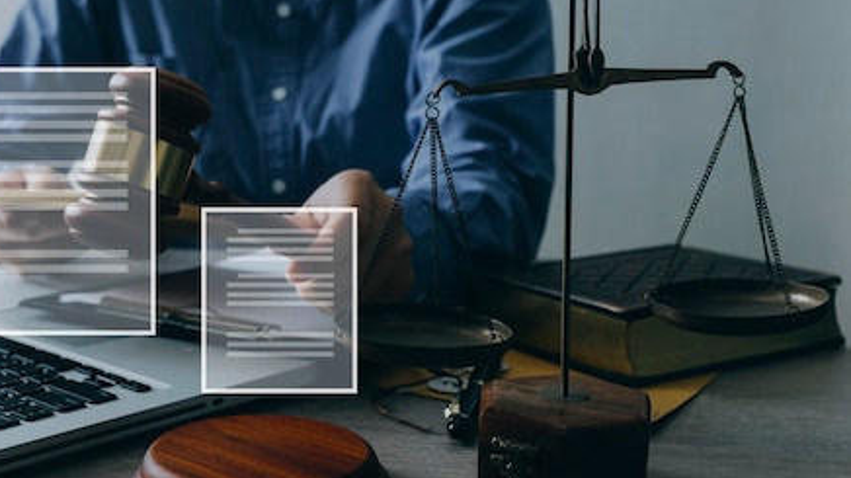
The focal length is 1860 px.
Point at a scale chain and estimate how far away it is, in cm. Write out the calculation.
Position in the image: (758, 198)
Opposite edges: (732, 79), (789, 311)
Apparent span = √((789 − 732)² + (311 − 79)²) = 239 px
Real span ≈ 11.2 cm
Depth = focal length × real span ÷ apparent span = 1860 × 11.2 ÷ 239 = 87.2 cm
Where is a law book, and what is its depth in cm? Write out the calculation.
Position in the image: (629, 317)
Opposite edges: (481, 305), (836, 324)
Apparent span = √((836 − 481)² + (324 − 305)²) = 356 px
Real span ≈ 18.1 cm
Depth = focal length × real span ÷ apparent span = 1860 × 18.1 ÷ 356 = 94.6 cm
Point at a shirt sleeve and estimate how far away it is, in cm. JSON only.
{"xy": [485, 125], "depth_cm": 122.4}
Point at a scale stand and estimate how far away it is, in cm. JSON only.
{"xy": [586, 414], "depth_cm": 74.0}
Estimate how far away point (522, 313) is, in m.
0.966
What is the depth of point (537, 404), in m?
0.748
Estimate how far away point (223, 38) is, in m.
1.464
